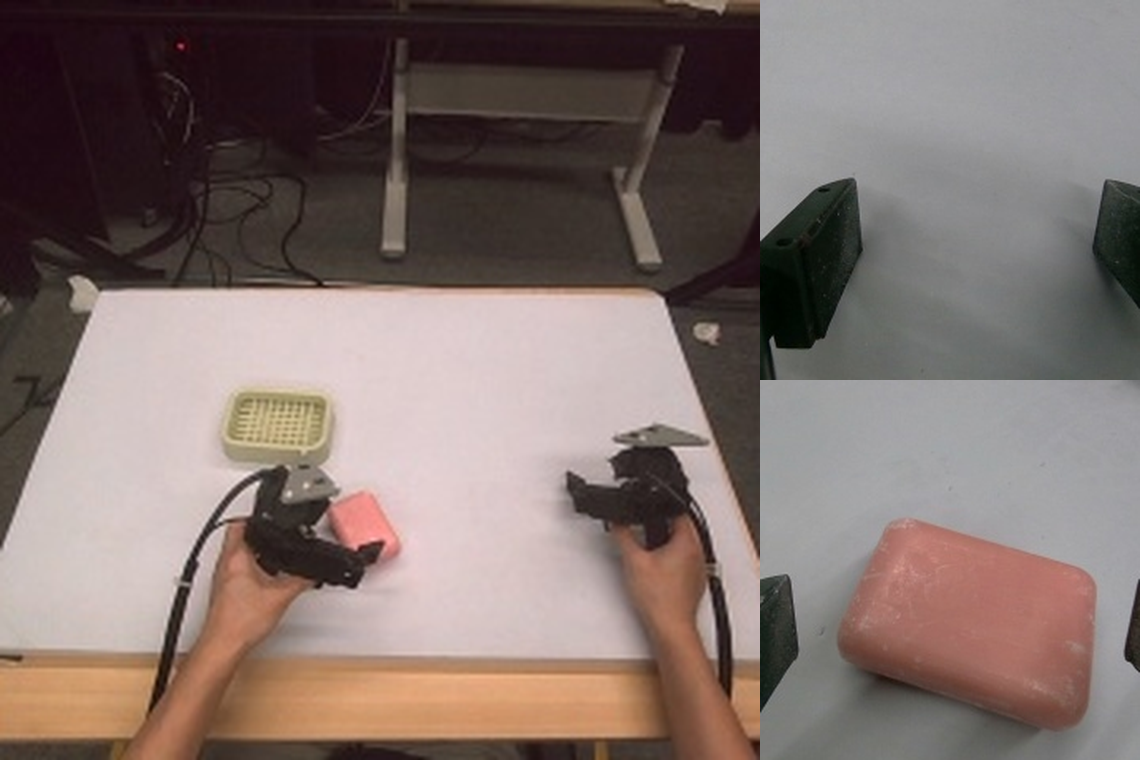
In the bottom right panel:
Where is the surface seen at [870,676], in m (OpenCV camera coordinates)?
(-0.028, 0.038, 0.125)

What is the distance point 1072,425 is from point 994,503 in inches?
3.24

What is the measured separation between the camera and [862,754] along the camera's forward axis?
11.3 centimetres

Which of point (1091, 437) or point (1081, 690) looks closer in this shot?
point (1081, 690)

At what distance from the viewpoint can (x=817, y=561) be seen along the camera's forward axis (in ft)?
0.478

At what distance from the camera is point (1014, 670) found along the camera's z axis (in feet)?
0.341

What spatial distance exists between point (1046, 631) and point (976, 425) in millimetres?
137

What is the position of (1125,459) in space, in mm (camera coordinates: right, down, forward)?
(97, -62, 206)

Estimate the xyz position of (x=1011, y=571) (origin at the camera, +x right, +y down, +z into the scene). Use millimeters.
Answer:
(20, 1, 121)

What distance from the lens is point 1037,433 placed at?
0.680ft

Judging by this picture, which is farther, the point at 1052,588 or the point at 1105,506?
the point at 1105,506

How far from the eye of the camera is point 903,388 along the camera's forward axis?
0.212 meters

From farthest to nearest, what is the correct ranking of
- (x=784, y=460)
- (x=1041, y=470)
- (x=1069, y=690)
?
1. (x=1041, y=470)
2. (x=784, y=460)
3. (x=1069, y=690)

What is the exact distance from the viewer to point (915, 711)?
12.2 cm

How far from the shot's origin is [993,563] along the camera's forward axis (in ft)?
0.398

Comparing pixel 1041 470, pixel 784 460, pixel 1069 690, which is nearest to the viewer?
pixel 1069 690

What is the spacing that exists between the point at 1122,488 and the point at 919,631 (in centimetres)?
14.4

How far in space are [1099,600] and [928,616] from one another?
0.275 feet

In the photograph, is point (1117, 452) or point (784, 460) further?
point (1117, 452)

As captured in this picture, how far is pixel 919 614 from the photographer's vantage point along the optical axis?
10.8cm

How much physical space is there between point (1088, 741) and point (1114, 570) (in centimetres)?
7.5

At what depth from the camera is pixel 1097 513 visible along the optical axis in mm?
181

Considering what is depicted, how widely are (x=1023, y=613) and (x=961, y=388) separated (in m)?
0.163
